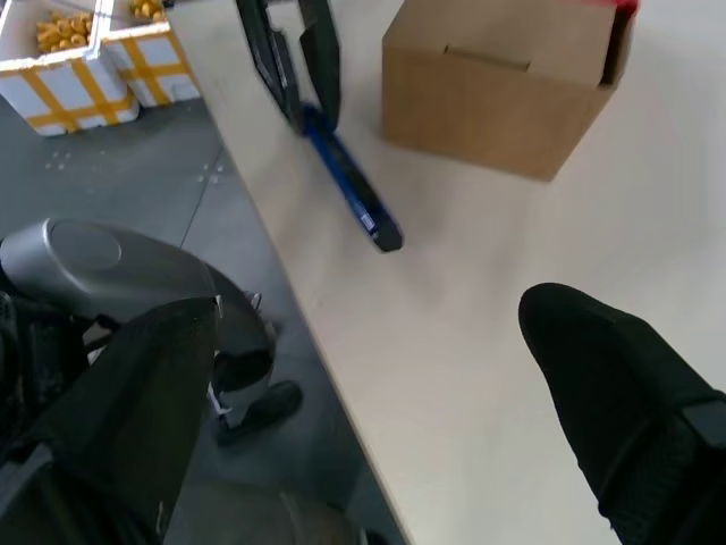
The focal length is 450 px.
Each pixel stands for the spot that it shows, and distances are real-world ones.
distance from pixel (480,65) to pixel (318,70): 7.4 cm
3D distance between pixel (667,397) and pixel (575,380): 2.0 cm
pixel (258,323) to pixel (623,409) straight line: 51.3 cm
pixel (480,65) observed depth: 18.7 cm
